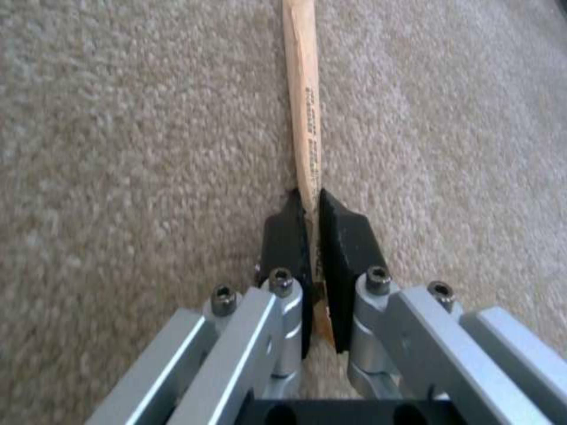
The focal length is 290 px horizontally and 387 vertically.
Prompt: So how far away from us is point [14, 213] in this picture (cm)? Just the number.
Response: 8.4

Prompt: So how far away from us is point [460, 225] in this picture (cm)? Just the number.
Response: 18.6

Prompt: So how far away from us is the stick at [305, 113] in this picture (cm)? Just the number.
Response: 13.4

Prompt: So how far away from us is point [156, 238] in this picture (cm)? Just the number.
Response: 10.1

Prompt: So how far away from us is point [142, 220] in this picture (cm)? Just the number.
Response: 10.0

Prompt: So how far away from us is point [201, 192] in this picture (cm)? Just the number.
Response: 11.3

